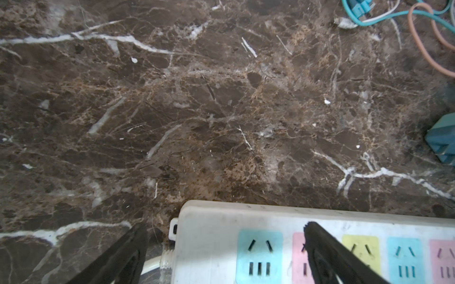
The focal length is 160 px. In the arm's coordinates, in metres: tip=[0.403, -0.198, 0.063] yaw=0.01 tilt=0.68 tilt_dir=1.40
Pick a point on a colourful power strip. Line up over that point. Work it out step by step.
Colourful power strip: at (209, 245)
Spot straight below the gripper: (219, 224)
Error right in the image: about -0.007 m
Error up in the image: about -0.014 m
Image right, in the arm's axes = (cos(yaw), sin(yaw)) = (cos(0.01), sin(0.01)) = (1.000, 0.010)
Image up, in the arm's axes = (-sin(yaw), cos(yaw)) = (-0.010, 1.000)
Move = error right * image right + error up * image up = -0.007 * (1.000, 0.010) + (-0.014) * (-0.010, 1.000) = (-0.007, -0.014) m
Target = tip + move = (0.403, -0.198) + (-0.007, -0.014) = (0.396, -0.212) m
Length of the move = sqrt((-0.007)^2 + (-0.014)^2) = 0.016 m
Lined up to begin with (within 0.02 m)? 0.016 < 0.02, so yes
